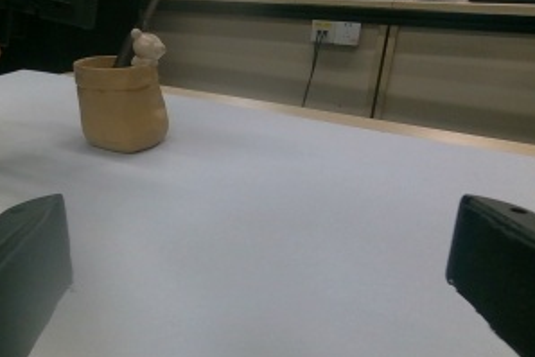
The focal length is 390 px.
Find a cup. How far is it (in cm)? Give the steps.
Position in the image: (119, 104)
Opposite edges: (80, 109), (162, 97)
Span in the image = √((162 - 80)² + (109 - 97)²) = 83 px
Real span ≈ 7.6 cm
Depth = focal length × real span / span in the image = 390 × 7.6 / 83 = 35.7 cm
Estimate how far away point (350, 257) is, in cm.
23.4
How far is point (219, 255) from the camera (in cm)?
23.7
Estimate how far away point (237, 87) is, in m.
1.67
